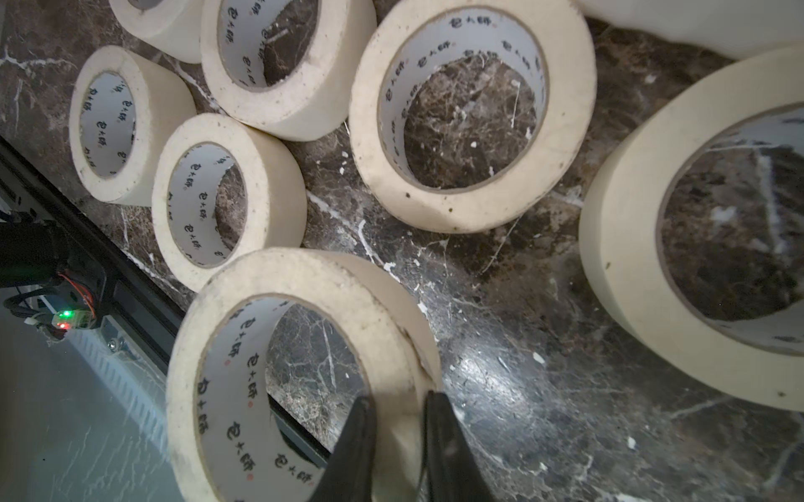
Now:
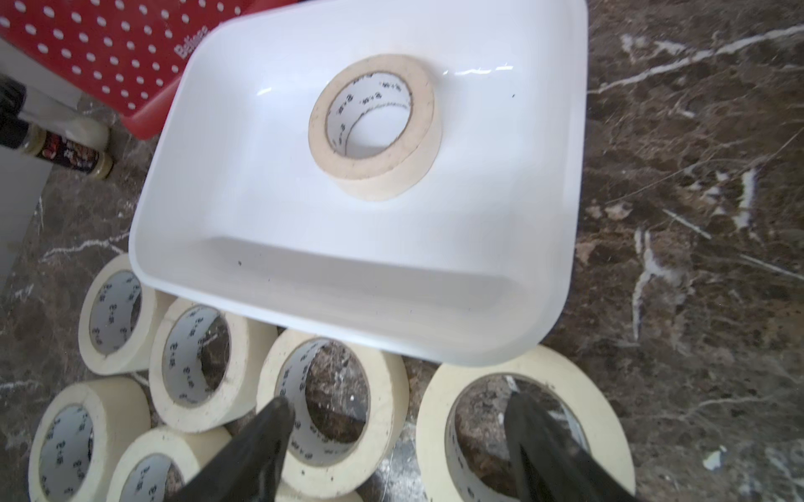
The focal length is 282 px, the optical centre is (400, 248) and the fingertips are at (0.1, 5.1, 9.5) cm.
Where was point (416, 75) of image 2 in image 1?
out of view
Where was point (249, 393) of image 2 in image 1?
[337, 93]
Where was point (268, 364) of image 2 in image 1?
[378, 42]
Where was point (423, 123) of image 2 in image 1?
out of view
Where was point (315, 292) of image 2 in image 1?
out of view
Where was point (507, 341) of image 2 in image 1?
out of view
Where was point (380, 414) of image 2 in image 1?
[558, 137]
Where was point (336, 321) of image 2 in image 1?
out of view
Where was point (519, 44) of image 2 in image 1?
out of view
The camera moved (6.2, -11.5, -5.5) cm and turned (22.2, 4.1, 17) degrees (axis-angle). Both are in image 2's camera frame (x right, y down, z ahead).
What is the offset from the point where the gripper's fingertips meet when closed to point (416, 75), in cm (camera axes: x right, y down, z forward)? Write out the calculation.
Match in image 1: out of view, so can't triangulate
Estimated depth ≈ 23.2 cm
Right of the camera ≈ 1.3 cm
Down from the camera ≈ -13.4 cm
Offset = (right, down, depth) - fingertips = (1.3, -13.4, 23.2) - (0.1, 5.1, 9.5) = (1.2, -18.5, 13.7) cm
If I closed now, would that point be between the fingertips? no
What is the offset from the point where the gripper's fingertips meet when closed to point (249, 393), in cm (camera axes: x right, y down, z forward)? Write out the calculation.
Match in image 1: (337, 93)
Lens distortion: small, but non-square pixels can throw off triangulation
Estimated depth ≈ 23.8 cm
Right of the camera ≈ -12.8 cm
Down from the camera ≈ 11.5 cm
Offset = (right, down, depth) - fingertips = (-12.8, 11.5, 23.8) - (0.1, 5.1, 9.5) = (-12.9, 6.4, 14.3) cm
If I closed now, would that point be between the fingertips? no
